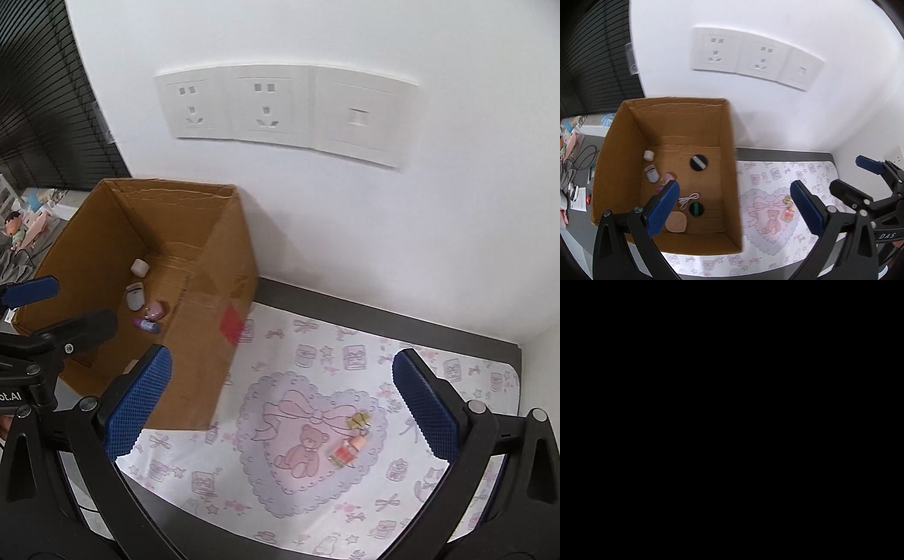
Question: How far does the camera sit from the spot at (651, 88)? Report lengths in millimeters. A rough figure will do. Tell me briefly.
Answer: Maybe 240 millimetres.

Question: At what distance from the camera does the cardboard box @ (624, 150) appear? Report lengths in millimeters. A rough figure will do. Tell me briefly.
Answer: 253 millimetres or so.

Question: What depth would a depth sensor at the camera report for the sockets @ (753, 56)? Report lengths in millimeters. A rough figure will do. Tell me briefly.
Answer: About 196 millimetres from the camera.

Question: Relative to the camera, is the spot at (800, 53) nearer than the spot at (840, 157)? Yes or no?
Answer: yes

